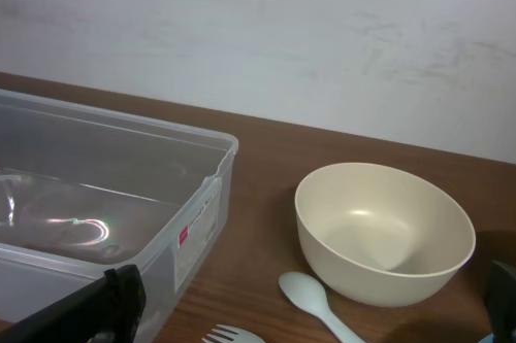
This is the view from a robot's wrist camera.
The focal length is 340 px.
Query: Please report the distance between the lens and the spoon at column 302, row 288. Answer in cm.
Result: The depth is 29.4 centimeters.
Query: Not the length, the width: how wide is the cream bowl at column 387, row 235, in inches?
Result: Around 6.3 inches, I'd say.
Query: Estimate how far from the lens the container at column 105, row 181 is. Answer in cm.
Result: Roughly 38.1 centimeters from the viewpoint.
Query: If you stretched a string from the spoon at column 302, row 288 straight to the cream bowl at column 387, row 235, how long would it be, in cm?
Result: Around 13.2 centimeters, point to point.
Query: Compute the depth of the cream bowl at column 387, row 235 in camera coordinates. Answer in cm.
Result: Maybe 38.0 centimeters.
